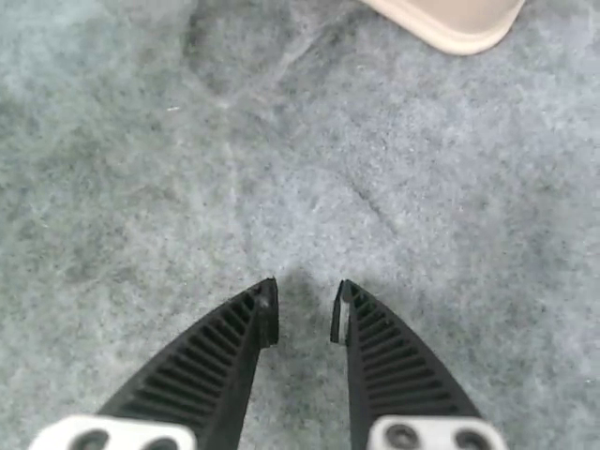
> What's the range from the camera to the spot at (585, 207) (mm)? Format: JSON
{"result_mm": 141}
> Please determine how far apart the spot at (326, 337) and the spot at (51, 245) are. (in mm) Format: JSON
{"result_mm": 86}
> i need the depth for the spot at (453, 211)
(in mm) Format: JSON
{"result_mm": 137}
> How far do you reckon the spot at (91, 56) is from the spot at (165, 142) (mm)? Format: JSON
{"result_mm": 36}
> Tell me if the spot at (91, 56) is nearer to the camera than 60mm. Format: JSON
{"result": false}
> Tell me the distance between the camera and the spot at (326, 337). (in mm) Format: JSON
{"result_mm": 129}
